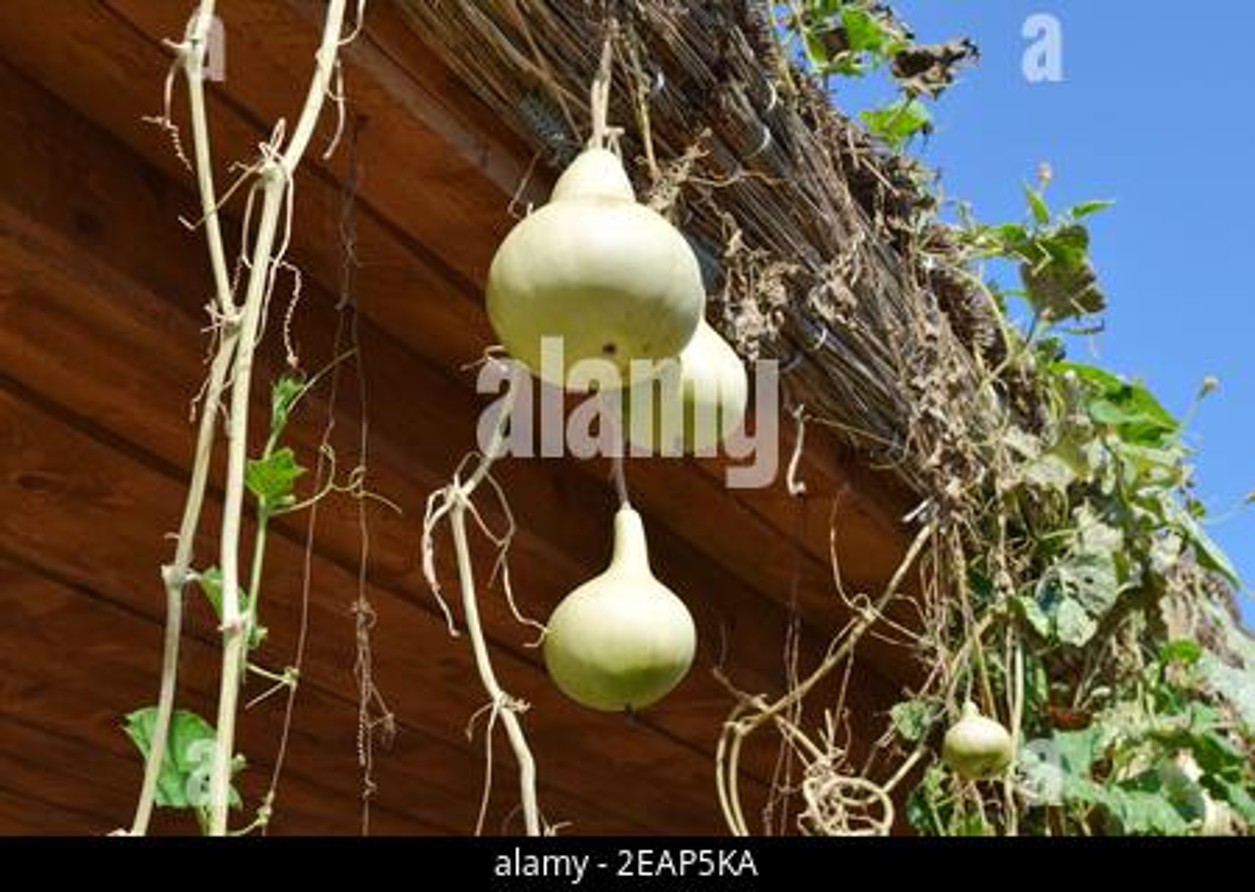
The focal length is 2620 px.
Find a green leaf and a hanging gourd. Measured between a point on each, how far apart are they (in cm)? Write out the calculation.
Green leaf: pixel (179, 756), depth ≈ 223.4 cm
Hanging gourd: pixel (595, 274), depth ≈ 221.2 cm
Gap in the image plane ≈ 54.3 cm
Depth gap = 223.4 - 221.2 = 2.2 cm
Distance = √(gap in the image plane² + depth gap²) = √(54.3² + 2.2²) = 54.3 cm
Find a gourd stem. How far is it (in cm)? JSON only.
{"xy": [177, 583], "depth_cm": 200.7}
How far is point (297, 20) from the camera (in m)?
2.616
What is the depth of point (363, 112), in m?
2.789
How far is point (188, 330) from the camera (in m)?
2.985
